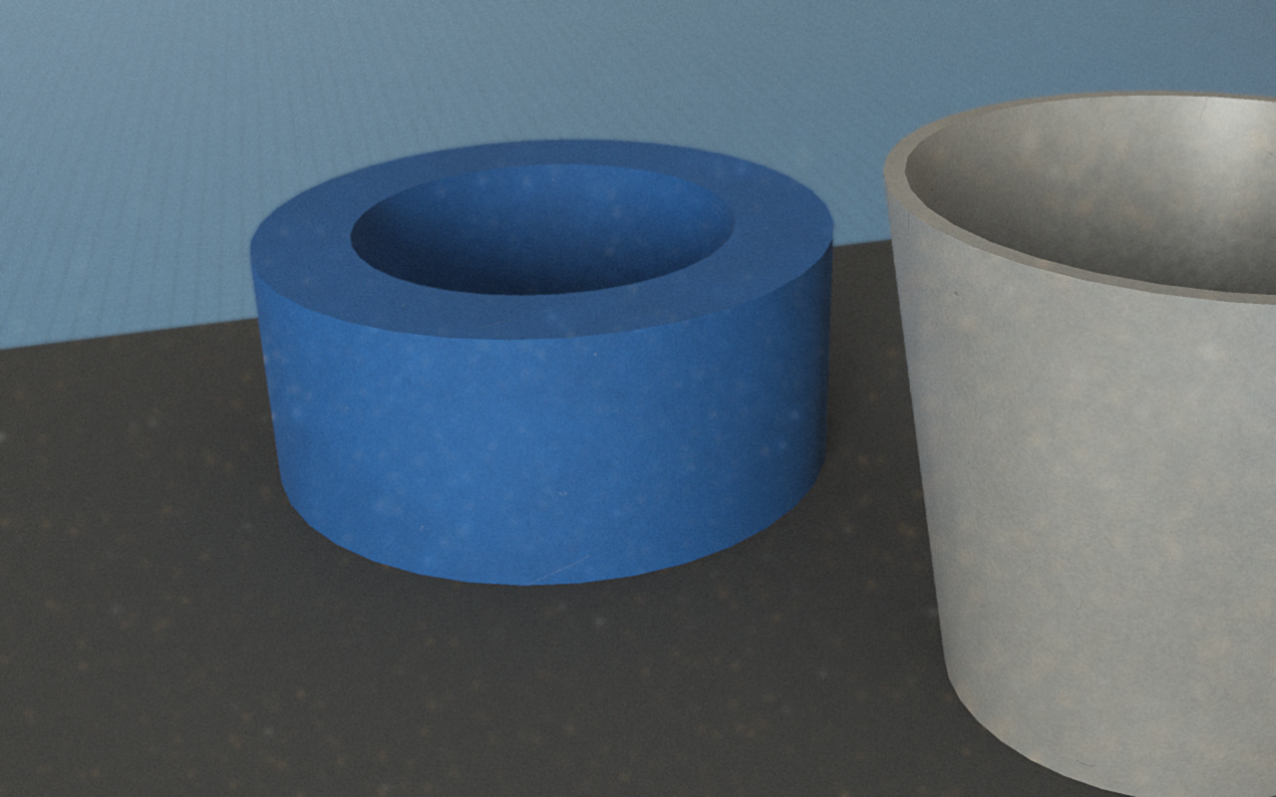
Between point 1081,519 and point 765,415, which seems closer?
point 1081,519

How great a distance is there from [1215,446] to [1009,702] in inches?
2.36

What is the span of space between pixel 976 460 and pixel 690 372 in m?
0.068

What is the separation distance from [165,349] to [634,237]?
0.393ft

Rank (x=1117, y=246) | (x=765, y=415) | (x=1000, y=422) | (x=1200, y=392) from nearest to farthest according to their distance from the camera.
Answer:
(x=1200, y=392) < (x=1000, y=422) < (x=1117, y=246) < (x=765, y=415)

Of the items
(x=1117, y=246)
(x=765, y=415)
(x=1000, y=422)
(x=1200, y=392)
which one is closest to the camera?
(x=1200, y=392)

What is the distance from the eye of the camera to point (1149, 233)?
0.845 ft

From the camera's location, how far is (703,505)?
0.278 m

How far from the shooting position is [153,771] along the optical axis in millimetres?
232

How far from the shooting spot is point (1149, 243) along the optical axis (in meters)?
0.258

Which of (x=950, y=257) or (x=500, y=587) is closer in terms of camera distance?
(x=950, y=257)

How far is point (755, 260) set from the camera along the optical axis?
285mm

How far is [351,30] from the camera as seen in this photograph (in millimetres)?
3602

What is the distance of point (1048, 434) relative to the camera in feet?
0.644

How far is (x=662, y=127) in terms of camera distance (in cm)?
282.8

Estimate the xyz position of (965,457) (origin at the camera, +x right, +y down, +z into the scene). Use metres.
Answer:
(0.045, 0.008, 0.212)

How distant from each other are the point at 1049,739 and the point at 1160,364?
69 mm

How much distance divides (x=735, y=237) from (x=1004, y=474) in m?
0.104

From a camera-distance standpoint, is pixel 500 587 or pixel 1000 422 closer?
pixel 1000 422

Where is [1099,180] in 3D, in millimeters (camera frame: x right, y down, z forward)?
(76, -36, 255)

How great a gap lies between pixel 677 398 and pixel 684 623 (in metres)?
0.038

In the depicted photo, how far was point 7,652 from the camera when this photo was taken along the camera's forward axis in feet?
0.857

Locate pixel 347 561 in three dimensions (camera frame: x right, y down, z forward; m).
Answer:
(-0.054, 0.030, 0.285)
